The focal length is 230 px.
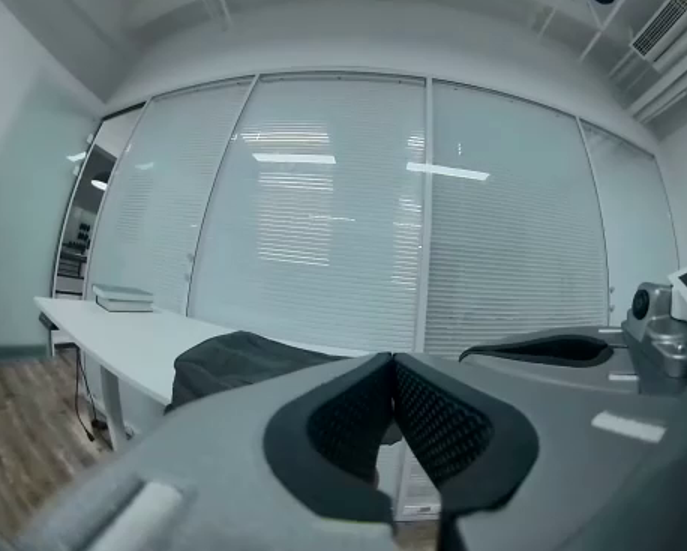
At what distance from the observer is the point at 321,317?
989mm

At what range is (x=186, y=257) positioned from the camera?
1.099 m

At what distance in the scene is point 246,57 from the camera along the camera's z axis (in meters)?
1.224

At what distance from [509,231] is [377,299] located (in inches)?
28.42

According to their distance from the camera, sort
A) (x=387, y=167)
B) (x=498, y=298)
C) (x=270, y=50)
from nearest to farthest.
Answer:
(x=498, y=298), (x=387, y=167), (x=270, y=50)

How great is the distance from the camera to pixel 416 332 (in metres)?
0.911

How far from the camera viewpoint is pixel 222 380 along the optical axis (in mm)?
379

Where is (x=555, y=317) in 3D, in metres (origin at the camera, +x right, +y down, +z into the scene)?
(1.027, 0.251, 0.821)

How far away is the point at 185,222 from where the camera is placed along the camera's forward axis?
1.128 m

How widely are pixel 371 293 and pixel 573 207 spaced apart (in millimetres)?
1255

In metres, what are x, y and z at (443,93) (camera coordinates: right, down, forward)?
(0.554, -1.086, 0.998)

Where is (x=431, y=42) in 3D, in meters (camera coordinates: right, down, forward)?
(0.541, -1.657, 1.026)

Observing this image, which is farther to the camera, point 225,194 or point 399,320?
point 225,194

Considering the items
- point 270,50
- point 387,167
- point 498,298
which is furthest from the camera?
point 270,50

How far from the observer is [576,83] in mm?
816

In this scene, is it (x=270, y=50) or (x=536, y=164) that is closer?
(x=536, y=164)

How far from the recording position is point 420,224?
960 mm

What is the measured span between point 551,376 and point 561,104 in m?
2.028

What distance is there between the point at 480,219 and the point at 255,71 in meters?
1.741

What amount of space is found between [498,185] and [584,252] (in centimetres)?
64.9

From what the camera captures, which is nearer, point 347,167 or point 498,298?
point 498,298

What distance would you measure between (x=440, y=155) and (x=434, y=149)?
0.046 metres

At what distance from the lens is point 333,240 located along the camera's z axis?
1.011 m
